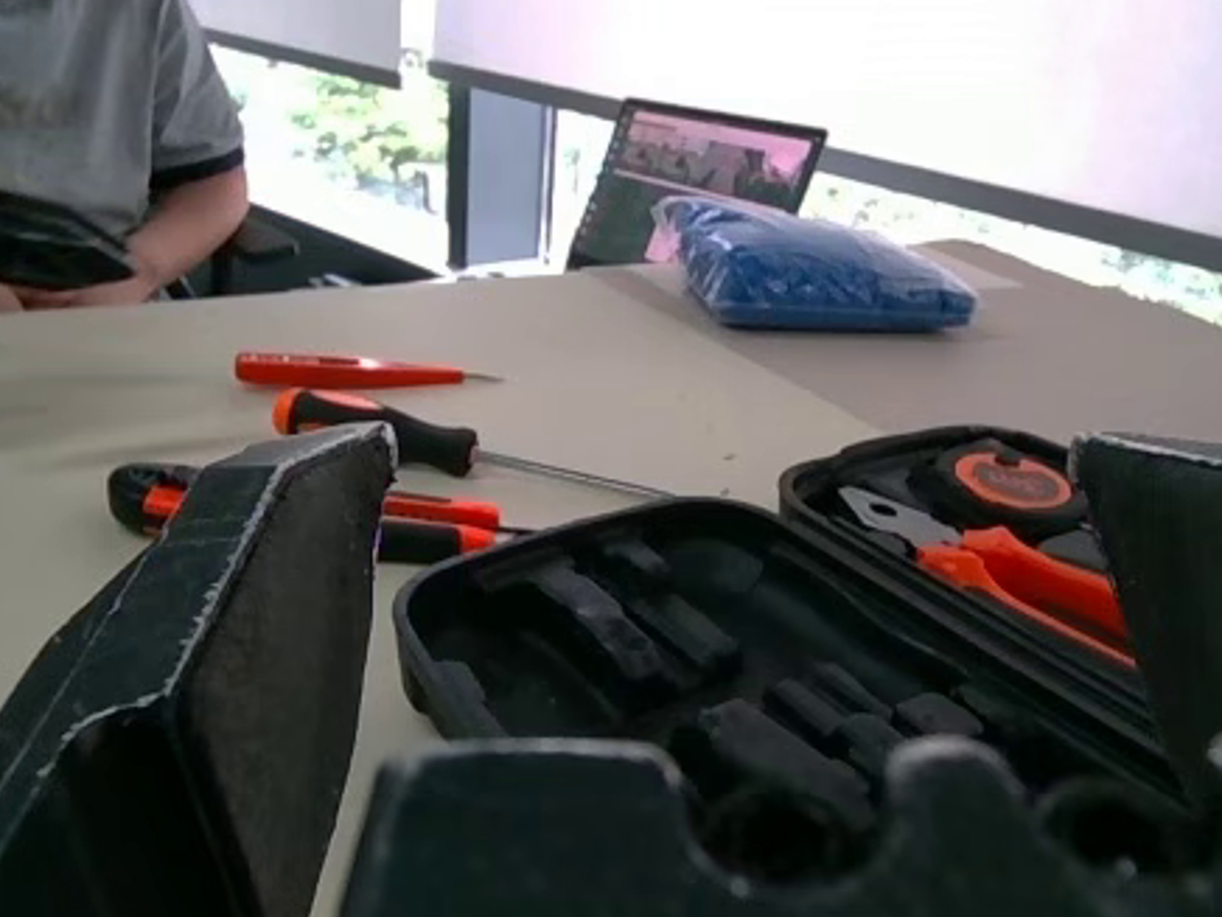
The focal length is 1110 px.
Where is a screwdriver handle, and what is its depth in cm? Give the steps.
Pixel: (435, 450)
Opposite edges: (279, 403), (475, 452)
Apparent span = sqrt((475 - 279)^2 + (452 - 403)^2) = 202 px
True span: about 8.8 cm
Distance from the camera = focal length * true span / apparent span = 1110 * 8.8 / 202 = 48.4 cm
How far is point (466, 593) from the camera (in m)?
0.330
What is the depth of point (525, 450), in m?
0.486
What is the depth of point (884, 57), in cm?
111.0
